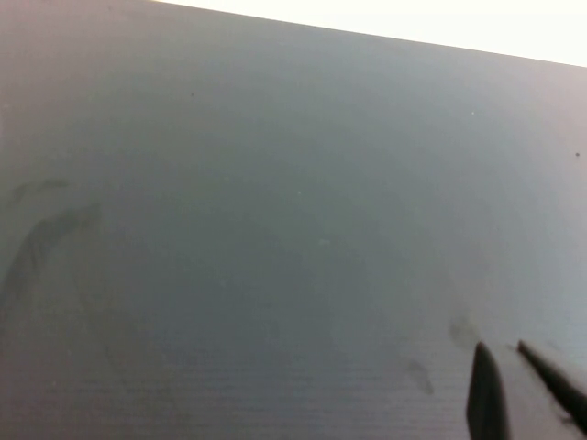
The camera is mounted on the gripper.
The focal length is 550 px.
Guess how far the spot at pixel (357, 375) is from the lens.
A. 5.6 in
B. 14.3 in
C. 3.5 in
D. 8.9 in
D
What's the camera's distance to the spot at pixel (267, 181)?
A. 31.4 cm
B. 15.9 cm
A
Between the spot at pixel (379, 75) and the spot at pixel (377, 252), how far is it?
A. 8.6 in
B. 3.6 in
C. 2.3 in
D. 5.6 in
A
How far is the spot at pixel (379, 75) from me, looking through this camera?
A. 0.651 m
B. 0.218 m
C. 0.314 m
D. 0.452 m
D
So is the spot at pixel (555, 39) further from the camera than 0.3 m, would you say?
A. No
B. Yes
B
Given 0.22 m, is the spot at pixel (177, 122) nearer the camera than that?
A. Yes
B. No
B
